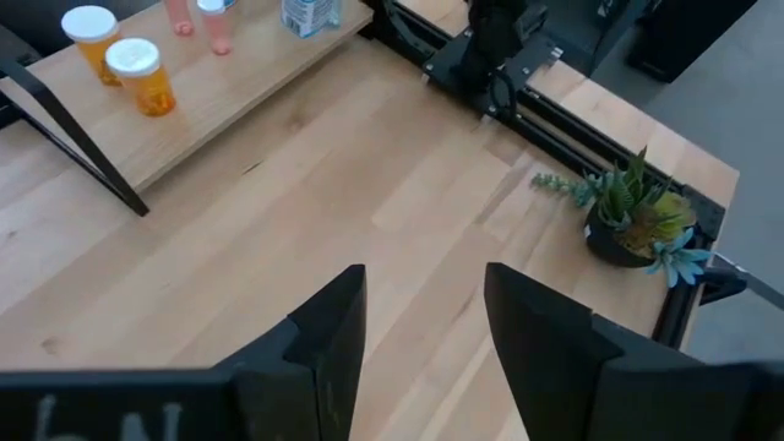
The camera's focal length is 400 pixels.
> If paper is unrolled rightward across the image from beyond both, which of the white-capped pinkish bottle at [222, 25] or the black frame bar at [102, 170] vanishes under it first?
The black frame bar.
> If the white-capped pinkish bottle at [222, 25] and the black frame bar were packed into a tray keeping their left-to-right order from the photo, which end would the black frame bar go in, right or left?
Left.
